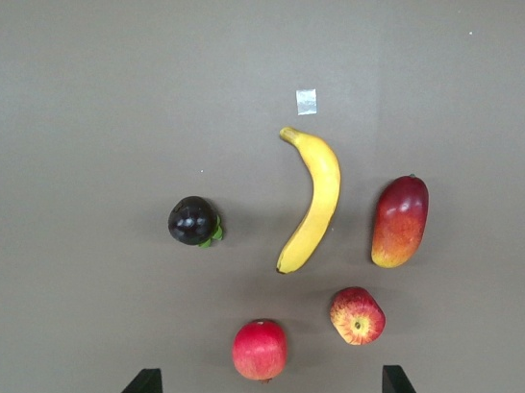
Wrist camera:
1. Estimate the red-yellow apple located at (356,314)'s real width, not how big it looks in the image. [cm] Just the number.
6.0
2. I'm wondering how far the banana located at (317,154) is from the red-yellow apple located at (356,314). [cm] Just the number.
20.6
